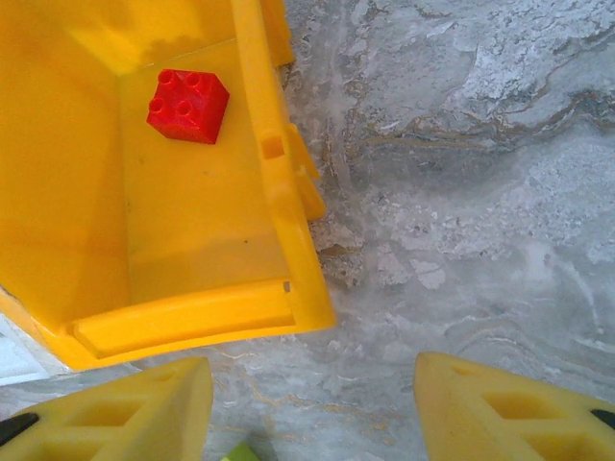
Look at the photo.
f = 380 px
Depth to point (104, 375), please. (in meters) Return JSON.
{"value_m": 0.198}
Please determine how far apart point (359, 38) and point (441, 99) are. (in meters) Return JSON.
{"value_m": 0.057}
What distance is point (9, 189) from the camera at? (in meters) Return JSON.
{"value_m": 0.143}
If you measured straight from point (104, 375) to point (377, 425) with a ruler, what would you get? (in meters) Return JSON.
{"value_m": 0.143}
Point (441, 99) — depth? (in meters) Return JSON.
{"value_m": 0.187}
